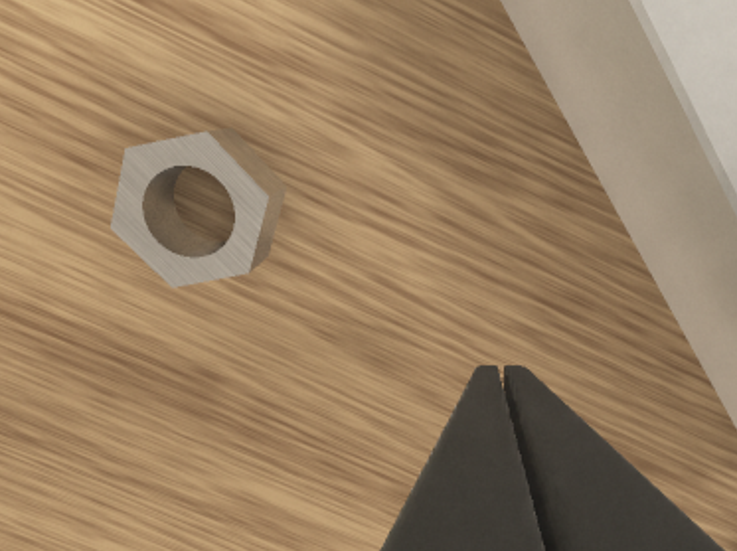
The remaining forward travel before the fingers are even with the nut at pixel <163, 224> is 5 cm.
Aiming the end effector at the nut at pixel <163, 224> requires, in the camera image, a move up.
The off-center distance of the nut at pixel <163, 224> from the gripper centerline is 8 cm left.
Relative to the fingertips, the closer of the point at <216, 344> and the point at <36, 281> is the point at <216, 344>.
